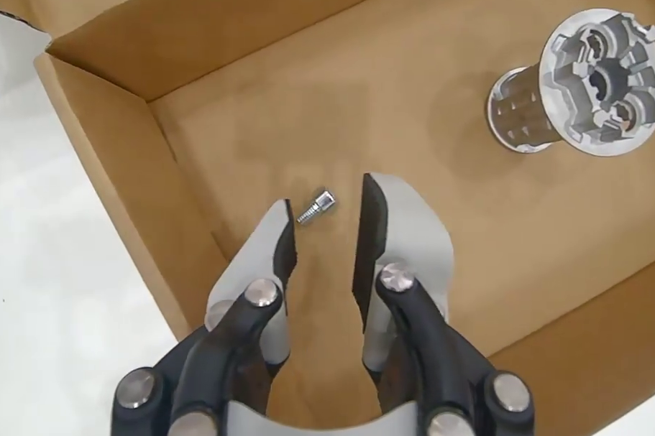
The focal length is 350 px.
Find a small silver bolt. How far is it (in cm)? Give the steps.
Position in the image: (323, 200)
Endpoints: (301, 224), (332, 194)
Size in the image = sqrt((332 - 301)^2 + (224 - 194)^2) = 43 px
Physical size ≈ 2.1 cm
Depth = focal length * physical size / size in the image = 350 * 2.1 / 43 = 17.1 cm
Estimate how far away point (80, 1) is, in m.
0.101
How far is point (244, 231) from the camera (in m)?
0.169
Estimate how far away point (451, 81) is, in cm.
17.2
